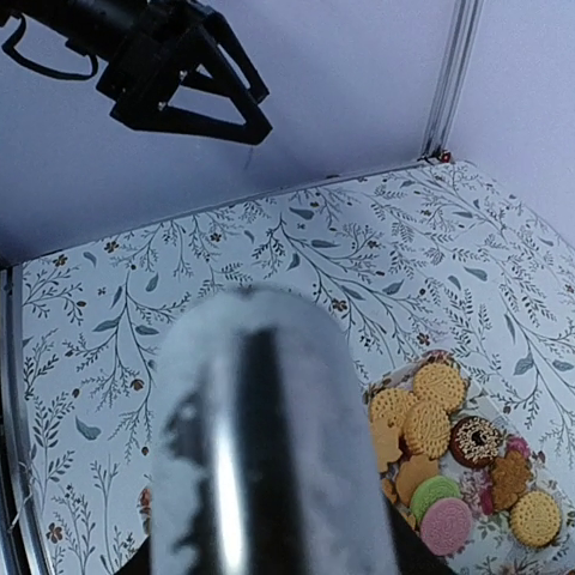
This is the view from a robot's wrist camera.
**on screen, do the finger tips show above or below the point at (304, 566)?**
The finger tips appear above the point at (304, 566) in the picture.

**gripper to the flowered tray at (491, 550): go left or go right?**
Right.

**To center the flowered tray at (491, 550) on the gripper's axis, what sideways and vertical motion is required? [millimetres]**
Move the gripper 165 millimeters right and 195 millimeters down.

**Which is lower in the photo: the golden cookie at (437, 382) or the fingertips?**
The fingertips are lower in the photo.

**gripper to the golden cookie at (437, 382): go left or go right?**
Right.

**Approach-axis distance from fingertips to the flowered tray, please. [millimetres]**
About 64 millimeters along the axis.

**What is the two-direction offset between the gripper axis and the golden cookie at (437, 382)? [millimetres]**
Go 141 millimeters right and 126 millimeters down.

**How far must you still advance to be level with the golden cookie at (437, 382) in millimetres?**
196 millimeters.

